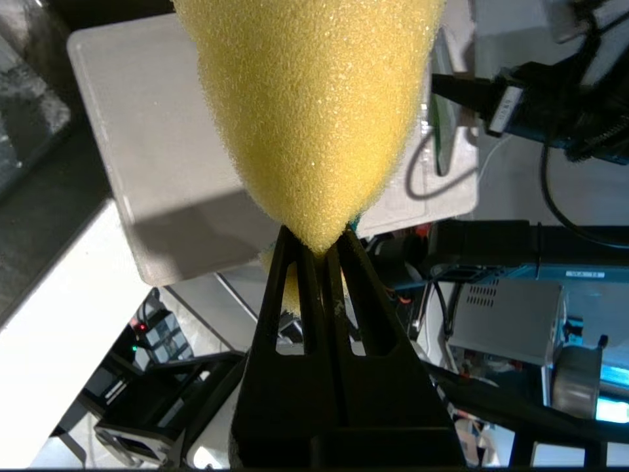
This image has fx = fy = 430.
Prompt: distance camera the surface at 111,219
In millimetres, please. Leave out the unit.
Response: 399

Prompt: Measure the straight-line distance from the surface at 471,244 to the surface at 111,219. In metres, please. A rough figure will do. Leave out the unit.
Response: 0.48

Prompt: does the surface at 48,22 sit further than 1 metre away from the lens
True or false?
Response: False.

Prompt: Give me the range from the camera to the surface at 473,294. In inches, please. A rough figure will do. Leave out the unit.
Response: 54

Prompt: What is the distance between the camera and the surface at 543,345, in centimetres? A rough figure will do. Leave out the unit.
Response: 124

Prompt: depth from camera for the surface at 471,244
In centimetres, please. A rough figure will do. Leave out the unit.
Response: 63

